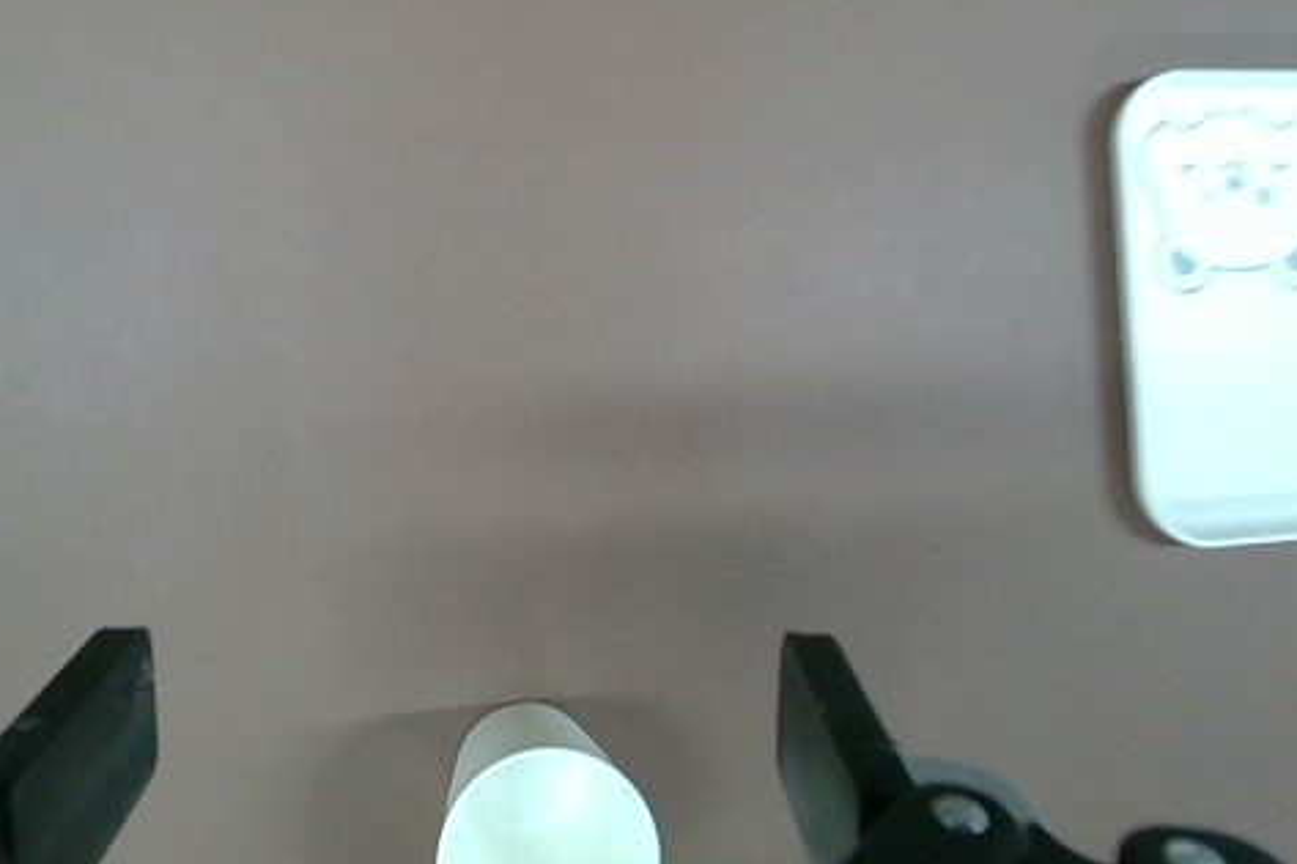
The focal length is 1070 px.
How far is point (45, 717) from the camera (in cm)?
12.5
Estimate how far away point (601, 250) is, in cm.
46.0
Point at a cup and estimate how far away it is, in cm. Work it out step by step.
Location: (547, 857)
Edge pixels: (445, 817), (653, 817)
Size in the image = 653 - 445 = 208 px
True size: about 7.2 cm
Depth = focal length * true size / size in the image = 1070 * 7.2 / 208 = 37.0 cm
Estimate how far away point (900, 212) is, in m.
0.482
